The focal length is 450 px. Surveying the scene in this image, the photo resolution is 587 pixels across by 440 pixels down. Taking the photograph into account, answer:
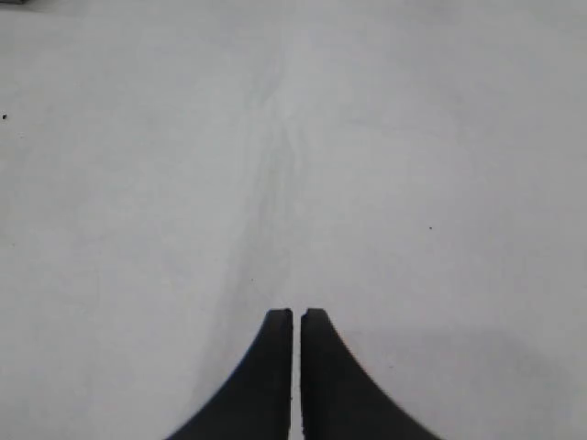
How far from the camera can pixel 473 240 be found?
0.756ft

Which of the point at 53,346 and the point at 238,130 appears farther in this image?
the point at 238,130

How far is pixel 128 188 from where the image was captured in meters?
0.235

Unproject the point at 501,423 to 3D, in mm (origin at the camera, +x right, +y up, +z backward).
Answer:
(80, -89, -179)

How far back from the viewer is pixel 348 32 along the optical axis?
331 millimetres

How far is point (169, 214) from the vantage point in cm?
22.7

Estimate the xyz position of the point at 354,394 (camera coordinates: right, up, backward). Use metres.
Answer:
(0.009, -0.031, -0.071)

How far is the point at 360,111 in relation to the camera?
0.281m

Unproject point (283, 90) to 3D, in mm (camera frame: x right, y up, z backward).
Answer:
(-9, 70, -289)

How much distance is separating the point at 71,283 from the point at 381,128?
7.32 inches

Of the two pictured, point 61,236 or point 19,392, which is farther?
point 61,236

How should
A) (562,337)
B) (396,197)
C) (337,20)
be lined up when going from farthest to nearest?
(337,20) > (396,197) > (562,337)

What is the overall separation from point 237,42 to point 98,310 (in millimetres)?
205

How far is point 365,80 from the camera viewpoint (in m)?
0.300

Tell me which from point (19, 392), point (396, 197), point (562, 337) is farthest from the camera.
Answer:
point (396, 197)

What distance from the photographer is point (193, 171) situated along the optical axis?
0.802ft

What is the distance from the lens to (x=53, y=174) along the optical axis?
0.238 m

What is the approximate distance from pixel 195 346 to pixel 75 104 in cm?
17.1

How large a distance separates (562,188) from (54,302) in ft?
0.868

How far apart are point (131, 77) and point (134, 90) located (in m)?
0.013

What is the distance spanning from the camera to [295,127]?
269 mm

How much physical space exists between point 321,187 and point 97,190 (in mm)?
117

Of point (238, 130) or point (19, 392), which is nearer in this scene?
point (19, 392)
